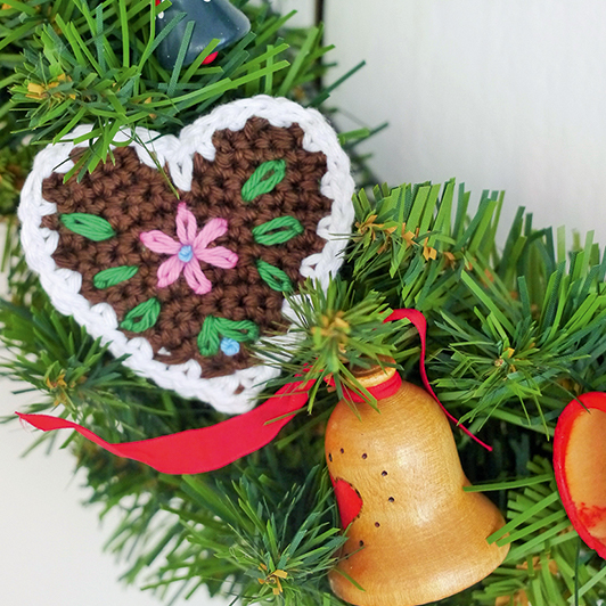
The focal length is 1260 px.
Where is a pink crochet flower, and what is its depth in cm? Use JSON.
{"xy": [189, 251], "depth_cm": 31.1}
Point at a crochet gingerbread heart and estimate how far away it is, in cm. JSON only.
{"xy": [193, 239], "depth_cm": 31.1}
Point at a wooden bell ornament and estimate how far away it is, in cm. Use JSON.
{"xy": [403, 500], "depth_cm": 29.4}
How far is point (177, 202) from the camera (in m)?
0.312
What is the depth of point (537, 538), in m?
0.299
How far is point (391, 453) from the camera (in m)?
0.293
